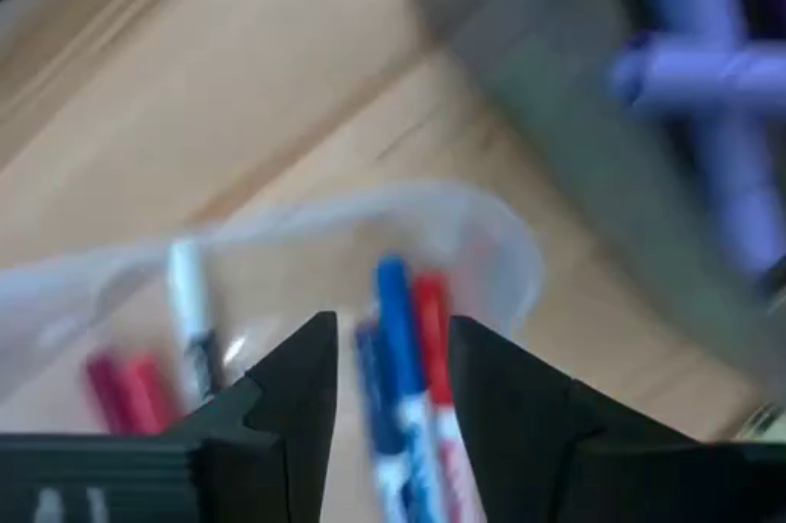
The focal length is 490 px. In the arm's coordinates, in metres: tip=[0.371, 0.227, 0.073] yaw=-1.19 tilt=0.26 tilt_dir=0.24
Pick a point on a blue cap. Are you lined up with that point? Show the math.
Blue cap: pixel (399, 326)
Going straight down, the gripper lands at: (384, 301)
Gap right in the picture ~ 0.005 m
Gap up in the picture ~ -0.007 m
Picture right, in the arm's axes = (cos(yaw), sin(yaw)) = (cos(-1.19), sin(-1.19)) = (0.372, -0.928)
Picture up, in the arm's axes = (-sin(yaw), cos(yaw)) = (0.928, 0.372)
Move = gap right * picture right + gap up * picture up = 0.005 * (0.372, -0.928) + (-0.007) * (0.928, 0.372) = (-0.005, -0.007) m
Goal = tip + move = (0.371, 0.227) + (-0.005, -0.007) = (0.366, 0.220) m
Length of the move = sqrt((-0.005)**2 + (-0.007)**2) = 0.009 m
Lined up (within 0.02 m)? 0.009 < 0.02, so yes
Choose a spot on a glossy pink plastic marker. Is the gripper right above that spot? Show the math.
Glossy pink plastic marker: pixel (430, 288)
Going straight down, the gripper lands at: (384, 301)
Gap right in the picture ~ 0.015 m
Gap up in the picture ~ 0.004 m
Picture right, in the arm's axes = (cos(yaw), sin(yaw)) = (cos(-1.19), sin(-1.19)) = (0.372, -0.928)
Picture up, in the arm's axes = (-sin(yaw), cos(yaw)) = (0.928, 0.372)
Move = gap right * picture right + gap up * picture up = 0.015 * (0.372, -0.928) + 0.004 * (0.928, 0.372) = (0.009, -0.012) m
Goal = tip + move = (0.371, 0.227) + (0.009, -0.012) = (0.380, 0.215) m
Length of the move = sqrt(0.009**2 + (-0.012)**2) = 0.015 m
Lined up (within 0.02 m)? 0.015 < 0.02, so yes
